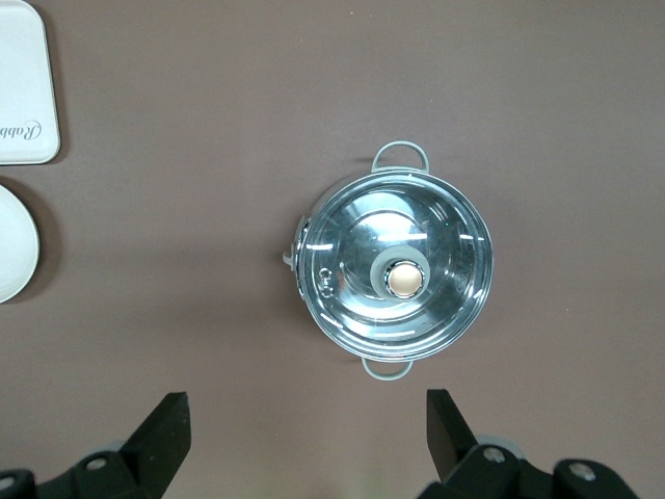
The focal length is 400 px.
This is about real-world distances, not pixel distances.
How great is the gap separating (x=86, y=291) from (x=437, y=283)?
0.54 metres

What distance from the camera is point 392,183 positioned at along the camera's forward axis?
497 mm

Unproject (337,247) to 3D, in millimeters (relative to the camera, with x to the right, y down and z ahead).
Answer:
(3, -5, 571)

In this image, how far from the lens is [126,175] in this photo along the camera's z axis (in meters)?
0.60

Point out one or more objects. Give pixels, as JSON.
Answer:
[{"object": "glass lid", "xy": [395, 270]}]

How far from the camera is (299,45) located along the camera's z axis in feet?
1.90

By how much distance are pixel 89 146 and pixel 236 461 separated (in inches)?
21.81

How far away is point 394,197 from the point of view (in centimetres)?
57.1

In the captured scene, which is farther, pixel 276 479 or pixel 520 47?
pixel 276 479

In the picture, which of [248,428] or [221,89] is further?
[248,428]

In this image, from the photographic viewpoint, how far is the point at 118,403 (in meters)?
0.65

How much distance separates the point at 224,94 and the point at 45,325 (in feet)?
1.51

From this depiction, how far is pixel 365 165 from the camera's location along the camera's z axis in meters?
0.61

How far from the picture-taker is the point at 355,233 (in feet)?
1.91

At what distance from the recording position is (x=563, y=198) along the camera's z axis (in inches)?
24.57

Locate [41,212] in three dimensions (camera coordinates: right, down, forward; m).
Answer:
(-0.445, -0.058, 0.603)

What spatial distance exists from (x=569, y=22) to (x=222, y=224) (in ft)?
1.95

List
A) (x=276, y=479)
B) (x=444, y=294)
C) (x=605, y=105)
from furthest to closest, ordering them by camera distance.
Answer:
(x=276, y=479)
(x=605, y=105)
(x=444, y=294)
